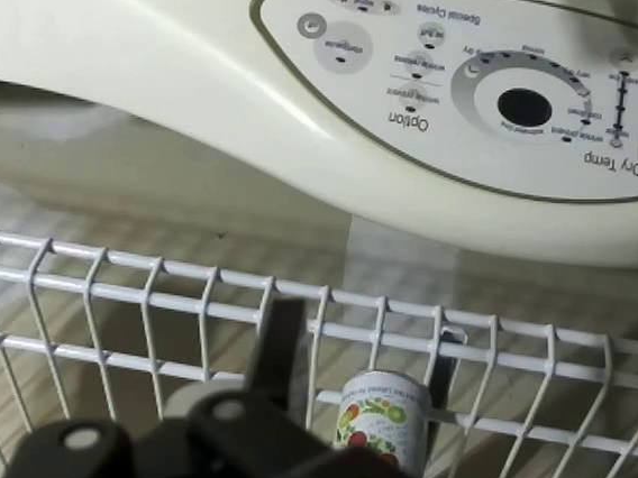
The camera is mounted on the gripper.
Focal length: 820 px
So how far is the surface at (450,161) from the surface at (291,385) (meters)? Tell me briefly. -> Straight line: 0.377 meters.
Say how much deeper the surface at (450,161) sits than the surface at (421,420). Answer in meters. Tell me briefly. -> About 0.137 meters.
If I'm looking through this camera, how far away is the surface at (355,228) (meters)? Answer in a sentence. -> That's 0.837 meters.
Compute the depth difference, the surface at (117,97) minus the surface at (291,385). Answer in meters. Tell me briefly. -> 0.442 meters more distance.
I'm wondering how far the surface at (355,228) is from the surface at (446,106). Answer in meters. Tell me briefly. -> About 0.348 meters, straight-line.
Find the distance between the surface at (446,106) and the camera. Answer in meters. Tell me briefly. -> Estimated at 0.499 meters.
